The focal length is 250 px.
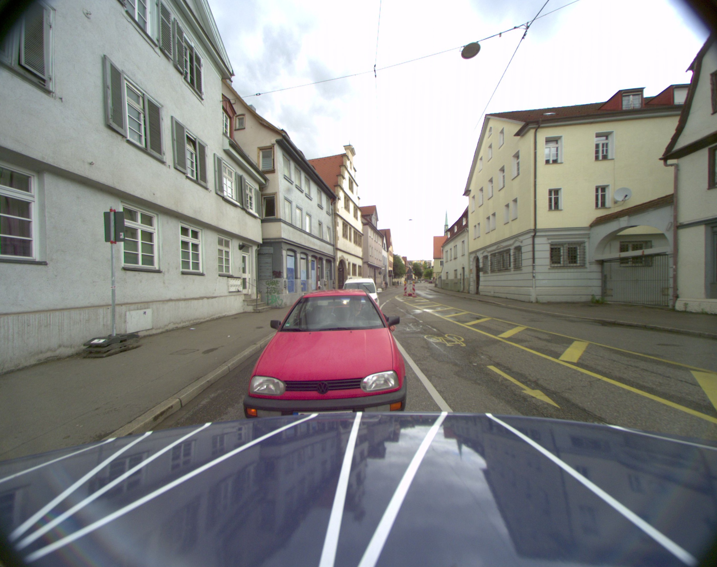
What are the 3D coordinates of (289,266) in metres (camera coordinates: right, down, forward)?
(-4.31, -1.23, 15.37)

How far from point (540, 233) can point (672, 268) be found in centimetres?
572

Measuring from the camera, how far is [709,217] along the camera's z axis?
949 cm

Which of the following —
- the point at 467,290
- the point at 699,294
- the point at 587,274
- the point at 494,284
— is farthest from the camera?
the point at 467,290

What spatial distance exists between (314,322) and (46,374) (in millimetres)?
4825

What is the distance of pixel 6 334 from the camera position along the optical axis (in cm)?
404

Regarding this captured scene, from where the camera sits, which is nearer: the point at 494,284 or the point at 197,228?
the point at 197,228

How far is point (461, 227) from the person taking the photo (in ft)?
109

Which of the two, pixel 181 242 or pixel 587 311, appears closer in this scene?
pixel 181 242

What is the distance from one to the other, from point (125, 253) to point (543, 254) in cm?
1952

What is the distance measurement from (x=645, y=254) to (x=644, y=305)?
3.69 meters

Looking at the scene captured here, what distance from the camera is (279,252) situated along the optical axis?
14.2 meters

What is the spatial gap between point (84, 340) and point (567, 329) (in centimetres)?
1297

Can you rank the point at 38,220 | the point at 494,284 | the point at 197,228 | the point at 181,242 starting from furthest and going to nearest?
the point at 494,284
the point at 197,228
the point at 181,242
the point at 38,220

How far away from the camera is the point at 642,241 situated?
14776 millimetres

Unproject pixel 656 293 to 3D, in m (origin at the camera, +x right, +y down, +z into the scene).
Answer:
(17.34, 0.42, 14.70)

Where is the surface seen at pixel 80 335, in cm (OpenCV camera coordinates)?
(-566, 100, 511)

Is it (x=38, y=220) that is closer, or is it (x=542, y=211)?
(x=38, y=220)

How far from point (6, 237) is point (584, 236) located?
22.5m

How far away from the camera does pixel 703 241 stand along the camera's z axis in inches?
382

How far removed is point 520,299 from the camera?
16.9 meters

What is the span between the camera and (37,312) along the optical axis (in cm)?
449

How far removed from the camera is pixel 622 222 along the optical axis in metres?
13.0
